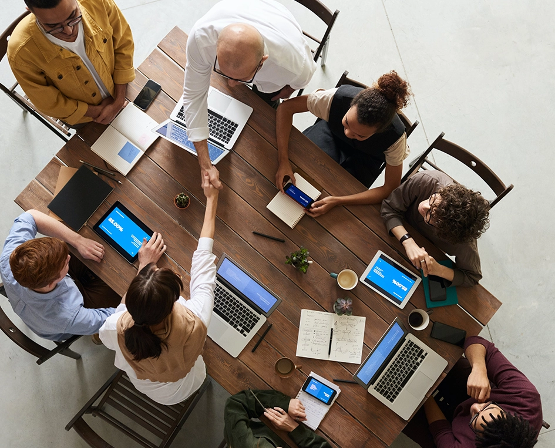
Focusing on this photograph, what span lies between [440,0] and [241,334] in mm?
3230

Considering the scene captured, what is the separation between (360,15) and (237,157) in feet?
6.70

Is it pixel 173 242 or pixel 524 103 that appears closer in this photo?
pixel 173 242

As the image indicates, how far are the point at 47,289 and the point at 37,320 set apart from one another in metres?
0.21

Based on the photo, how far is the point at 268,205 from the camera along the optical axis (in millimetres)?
2176

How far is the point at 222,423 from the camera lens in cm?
277

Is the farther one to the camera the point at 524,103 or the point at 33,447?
the point at 524,103

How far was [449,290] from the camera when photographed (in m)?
2.13

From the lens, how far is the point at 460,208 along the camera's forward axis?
1.84 m

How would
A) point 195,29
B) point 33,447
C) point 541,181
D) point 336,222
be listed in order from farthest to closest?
point 541,181 > point 33,447 > point 336,222 > point 195,29

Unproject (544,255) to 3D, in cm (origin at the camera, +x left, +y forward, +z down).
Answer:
(-201, 311, 24)

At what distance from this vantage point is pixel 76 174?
2.13 m

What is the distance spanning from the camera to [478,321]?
214cm

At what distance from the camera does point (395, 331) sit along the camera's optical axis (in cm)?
210

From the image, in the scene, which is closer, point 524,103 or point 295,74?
point 295,74

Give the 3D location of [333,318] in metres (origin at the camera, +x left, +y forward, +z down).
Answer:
(-0.28, 2.10, 0.48)

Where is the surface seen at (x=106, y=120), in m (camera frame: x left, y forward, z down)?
(0.91, 2.19, -0.55)

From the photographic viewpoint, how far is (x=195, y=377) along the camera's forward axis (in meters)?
2.00

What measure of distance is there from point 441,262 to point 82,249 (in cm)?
183

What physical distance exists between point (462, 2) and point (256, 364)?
3383 millimetres

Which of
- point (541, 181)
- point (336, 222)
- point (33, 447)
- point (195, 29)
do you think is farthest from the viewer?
point (541, 181)

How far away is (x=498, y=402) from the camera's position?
2.03 metres

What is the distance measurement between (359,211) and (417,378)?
0.89 m
